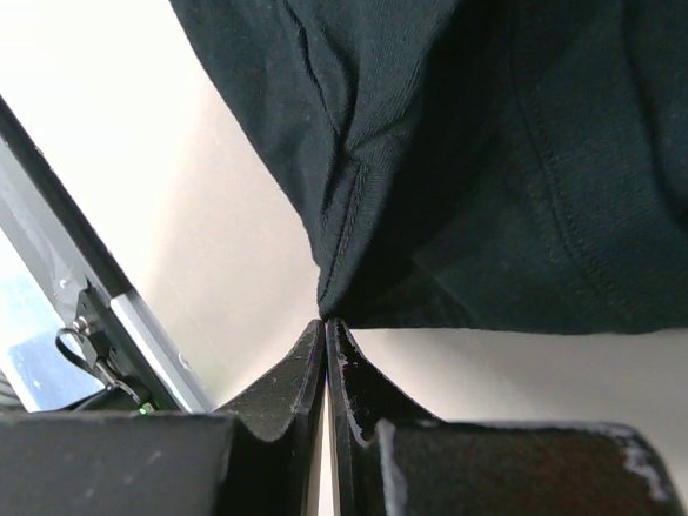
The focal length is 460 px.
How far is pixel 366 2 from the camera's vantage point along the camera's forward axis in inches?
4.58

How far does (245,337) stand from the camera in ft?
0.740

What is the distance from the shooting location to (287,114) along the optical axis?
5.87 inches

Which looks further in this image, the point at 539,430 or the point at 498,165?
the point at 498,165

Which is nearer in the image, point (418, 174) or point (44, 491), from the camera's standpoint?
point (44, 491)

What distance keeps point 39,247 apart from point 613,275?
41.5cm

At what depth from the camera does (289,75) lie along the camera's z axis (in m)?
0.145

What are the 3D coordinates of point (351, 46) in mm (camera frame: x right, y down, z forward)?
(2, -57, 125)

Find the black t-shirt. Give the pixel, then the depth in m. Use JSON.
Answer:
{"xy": [489, 138], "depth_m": 0.116}

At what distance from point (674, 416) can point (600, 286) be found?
0.133ft

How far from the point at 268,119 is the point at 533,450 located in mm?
141

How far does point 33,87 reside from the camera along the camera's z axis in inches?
11.30

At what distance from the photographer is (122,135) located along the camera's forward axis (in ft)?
0.769

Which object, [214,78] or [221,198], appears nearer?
[214,78]

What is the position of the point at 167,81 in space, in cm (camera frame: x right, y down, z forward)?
(-7.4, -7.4, 19.2)

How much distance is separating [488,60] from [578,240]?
0.154 ft

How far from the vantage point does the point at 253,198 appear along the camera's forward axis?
0.603 feet

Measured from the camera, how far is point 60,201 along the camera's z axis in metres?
0.338
